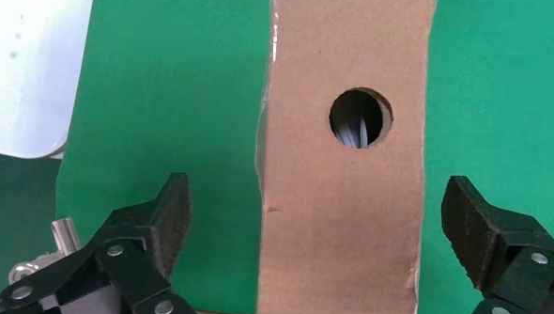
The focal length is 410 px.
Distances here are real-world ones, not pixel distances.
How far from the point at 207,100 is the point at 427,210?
20.8 cm

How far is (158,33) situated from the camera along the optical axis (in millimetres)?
367

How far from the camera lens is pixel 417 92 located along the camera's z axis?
12.4 centimetres

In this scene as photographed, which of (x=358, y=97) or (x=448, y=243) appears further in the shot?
(x=448, y=243)

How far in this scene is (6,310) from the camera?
85mm

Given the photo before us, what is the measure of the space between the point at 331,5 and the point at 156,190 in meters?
0.28

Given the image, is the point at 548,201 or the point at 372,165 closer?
the point at 372,165

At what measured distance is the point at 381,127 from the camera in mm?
127

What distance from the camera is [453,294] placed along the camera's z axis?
0.33 metres

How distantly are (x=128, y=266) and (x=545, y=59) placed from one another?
357 mm

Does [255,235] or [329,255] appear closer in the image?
[329,255]

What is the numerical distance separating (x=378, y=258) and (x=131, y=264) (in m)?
0.07

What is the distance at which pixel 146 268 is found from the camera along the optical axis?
0.10 meters

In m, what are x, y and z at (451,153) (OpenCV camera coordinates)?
(0.143, -0.003, 0.330)

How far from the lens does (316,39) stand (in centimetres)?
12.7

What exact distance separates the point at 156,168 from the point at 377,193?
27.3 centimetres

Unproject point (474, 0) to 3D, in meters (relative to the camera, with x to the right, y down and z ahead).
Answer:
(0.164, -0.129, 0.333)

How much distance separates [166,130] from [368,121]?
0.27m

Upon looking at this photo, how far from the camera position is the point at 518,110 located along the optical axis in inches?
12.81

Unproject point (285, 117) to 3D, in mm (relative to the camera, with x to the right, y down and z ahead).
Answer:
(3, -12, 126)

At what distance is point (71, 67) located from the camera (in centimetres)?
39.4
